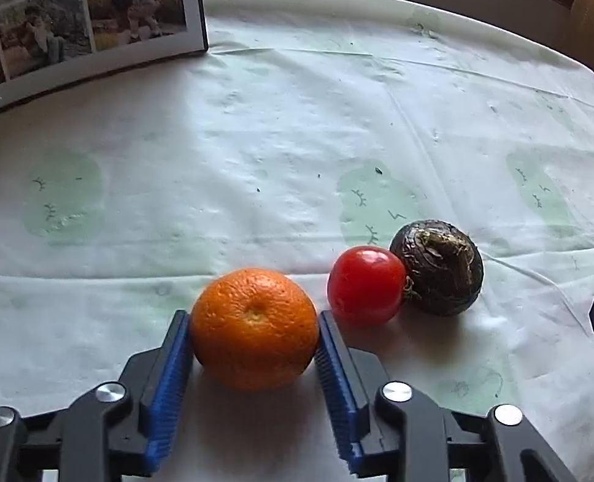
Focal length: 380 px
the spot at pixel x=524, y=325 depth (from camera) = 146 mm
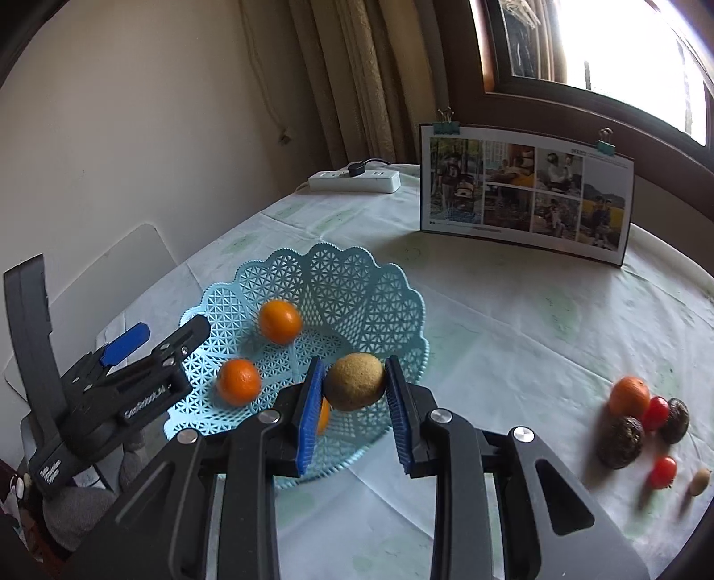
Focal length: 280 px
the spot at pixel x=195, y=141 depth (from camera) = 566 mm
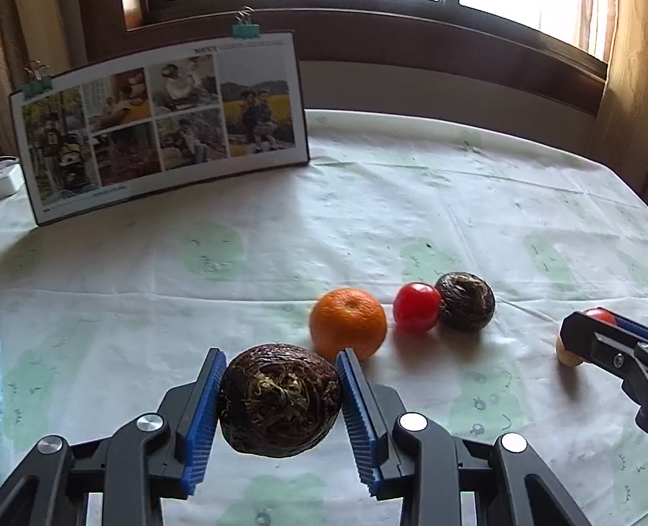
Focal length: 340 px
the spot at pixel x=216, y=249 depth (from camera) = 237 mm
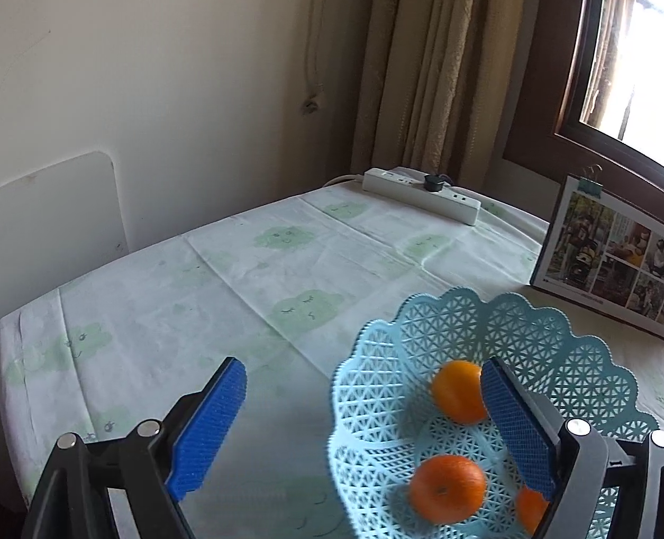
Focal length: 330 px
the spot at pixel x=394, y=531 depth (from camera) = 111 mm
